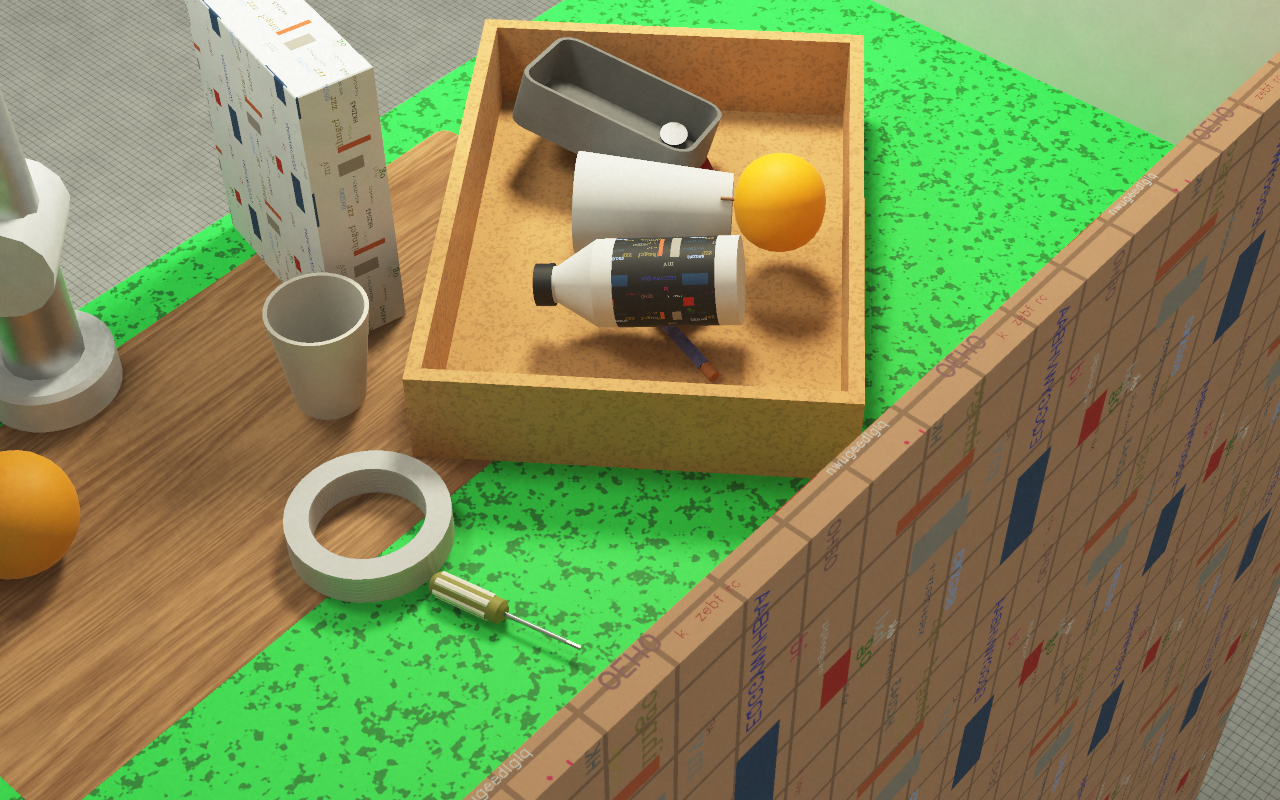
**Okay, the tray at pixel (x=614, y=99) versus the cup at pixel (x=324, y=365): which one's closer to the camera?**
The cup.

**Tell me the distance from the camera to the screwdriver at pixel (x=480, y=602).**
About 1.18 metres.

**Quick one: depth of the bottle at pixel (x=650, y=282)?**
About 1.28 metres.

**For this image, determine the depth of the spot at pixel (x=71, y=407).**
About 1.28 metres.

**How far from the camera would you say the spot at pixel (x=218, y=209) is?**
About 2.75 metres.

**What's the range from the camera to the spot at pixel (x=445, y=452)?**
About 1.28 metres.

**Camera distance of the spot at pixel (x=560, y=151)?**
About 1.50 metres.

